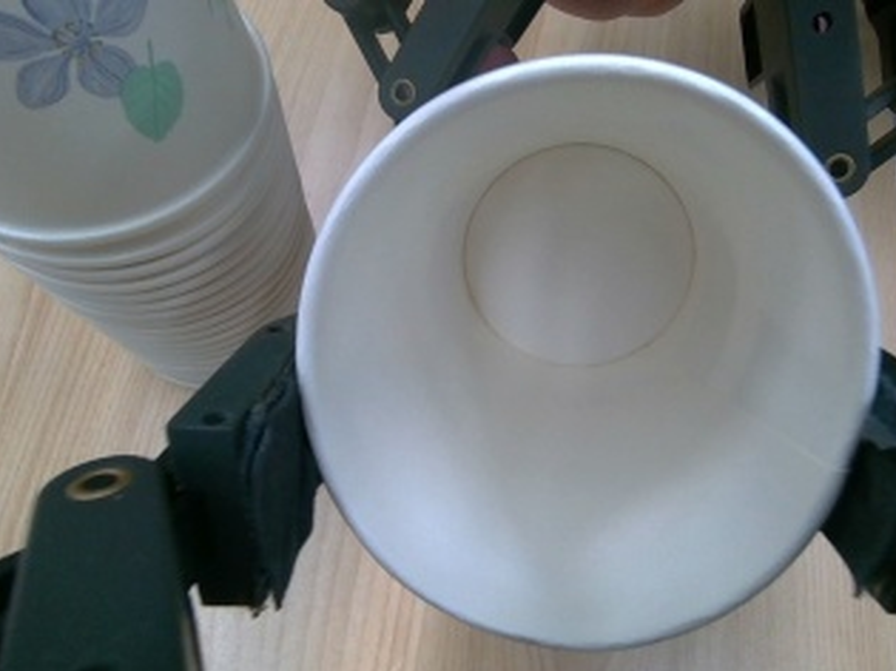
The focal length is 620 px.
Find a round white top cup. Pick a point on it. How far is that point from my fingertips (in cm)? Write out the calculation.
Where the fingertips would meet: pixel (538, 352), depth: about 11.2 cm
Round white top cup: pixel (590, 314), depth: about 14.0 cm
Ahead = object depth - fingertip depth = 14.0 - 11.2 = 2.8 cm
Right of the fingertips: about 1.4 cm
Down from the fingertips: about -0.8 cm
Straight-line distance = sqrt(ahead^2 + right^2 + down^2) = sqrt(2.8^2 + 1.4^2 + (-0.8)^2) = 3.2 cm
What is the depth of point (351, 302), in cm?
8.5
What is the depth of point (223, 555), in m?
0.07
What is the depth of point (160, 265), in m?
0.13
